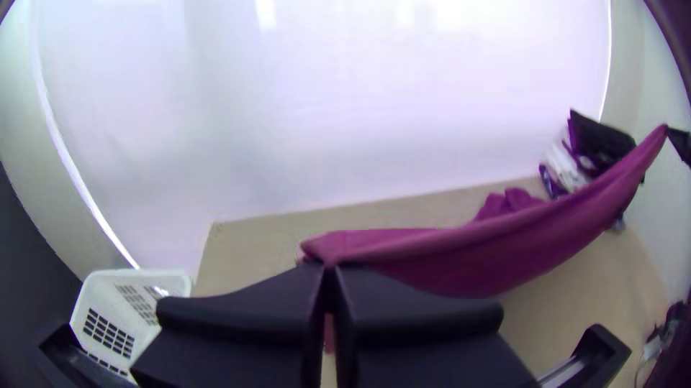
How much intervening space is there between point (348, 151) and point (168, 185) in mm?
437

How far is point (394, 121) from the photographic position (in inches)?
19.60

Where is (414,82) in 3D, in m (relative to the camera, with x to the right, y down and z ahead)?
(0.176, -0.240, 0.448)

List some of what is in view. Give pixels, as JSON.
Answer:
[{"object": "white basket", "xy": [126, 309]}, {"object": "shirt", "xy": [476, 259]}]

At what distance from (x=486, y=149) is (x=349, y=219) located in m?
0.420

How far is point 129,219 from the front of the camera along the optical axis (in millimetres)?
550

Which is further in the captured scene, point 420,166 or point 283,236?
point 420,166

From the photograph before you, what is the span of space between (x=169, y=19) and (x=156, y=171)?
34.7cm

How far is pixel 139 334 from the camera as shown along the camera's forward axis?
1.696ft

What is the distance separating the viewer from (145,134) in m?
0.426

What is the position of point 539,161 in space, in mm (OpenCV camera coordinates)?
(702, -125, 596)

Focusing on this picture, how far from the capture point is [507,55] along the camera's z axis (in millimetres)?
406

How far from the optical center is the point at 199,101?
41.6cm

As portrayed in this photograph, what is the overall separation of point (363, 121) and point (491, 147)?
37.4 centimetres

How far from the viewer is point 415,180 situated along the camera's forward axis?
596mm

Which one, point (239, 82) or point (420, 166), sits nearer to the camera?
point (239, 82)

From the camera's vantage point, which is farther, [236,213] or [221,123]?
[236,213]

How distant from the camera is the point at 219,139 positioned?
0.473m
